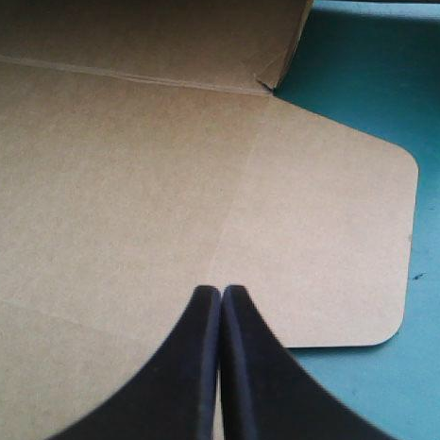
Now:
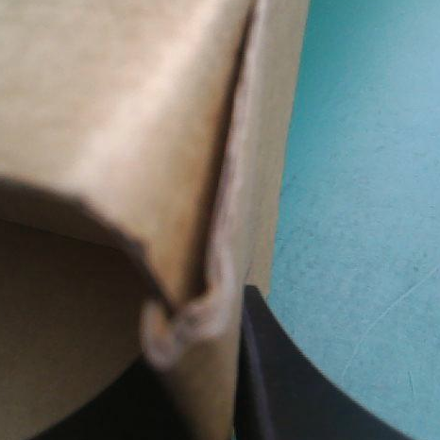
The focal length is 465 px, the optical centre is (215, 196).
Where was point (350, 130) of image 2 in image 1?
out of view
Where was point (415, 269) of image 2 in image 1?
out of view
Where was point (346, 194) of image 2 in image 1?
out of view
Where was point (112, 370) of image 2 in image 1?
[182, 29]
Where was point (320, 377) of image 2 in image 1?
on the gripper
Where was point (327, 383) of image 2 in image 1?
on the gripper
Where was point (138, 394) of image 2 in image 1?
on the gripper
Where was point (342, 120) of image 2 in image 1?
out of view
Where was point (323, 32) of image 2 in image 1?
out of view
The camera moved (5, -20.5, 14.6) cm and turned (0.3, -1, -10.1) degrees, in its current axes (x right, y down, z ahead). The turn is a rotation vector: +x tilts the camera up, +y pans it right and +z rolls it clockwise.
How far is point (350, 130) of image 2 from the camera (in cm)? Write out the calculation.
Same point in image 1: out of view, so can't triangulate
Depth by eye ≈ 29.0 cm
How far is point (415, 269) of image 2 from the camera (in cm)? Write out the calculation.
Same point in image 1: out of view, so can't triangulate
Depth by eye ≈ 23.9 cm
